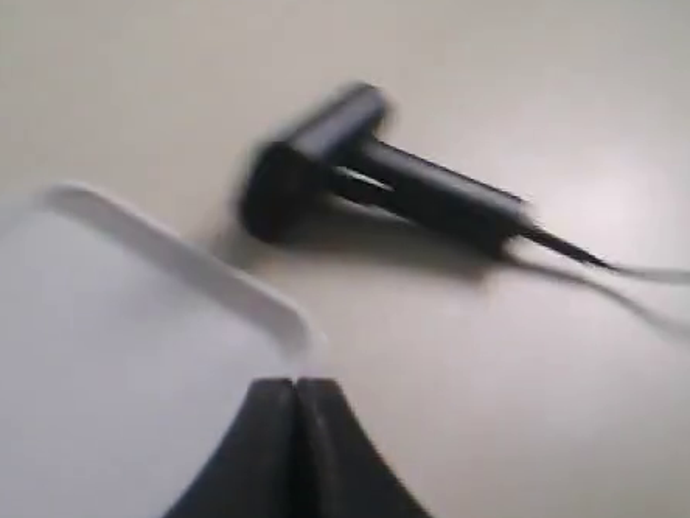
Operator: Find the distance between the point at 205,47 and the point at 462,338. [centimeters] Just the number.
Robot: 29.6
Operator: Depth-wise, how much farther is the point at 205,47 than the point at 190,374 in centimeters? Just the number.
Robot: 20.4
Operator: Calculate the distance from the point at 182,448 to the point at 3,397. [centimeters] Just the number.
Robot: 7.9
